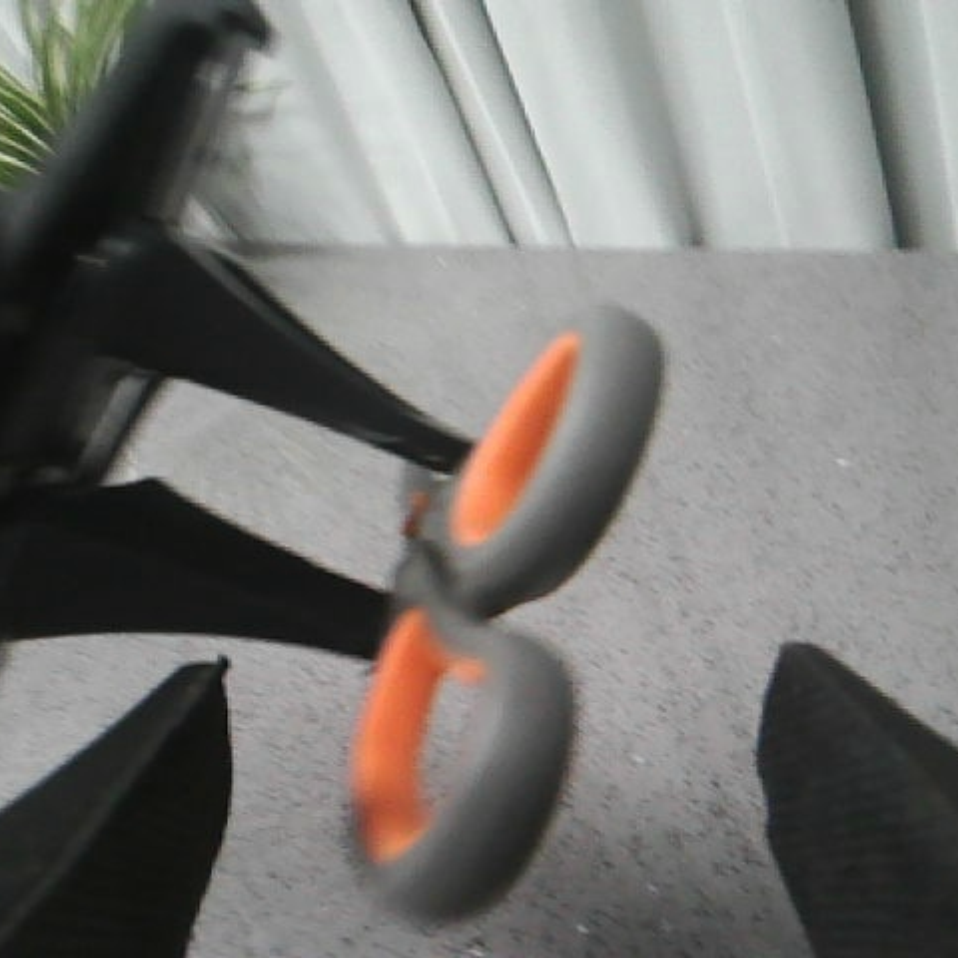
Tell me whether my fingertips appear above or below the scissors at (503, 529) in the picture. Below.
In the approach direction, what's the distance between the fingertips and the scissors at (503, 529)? About 0.024 metres.
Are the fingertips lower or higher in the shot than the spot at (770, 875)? Higher.
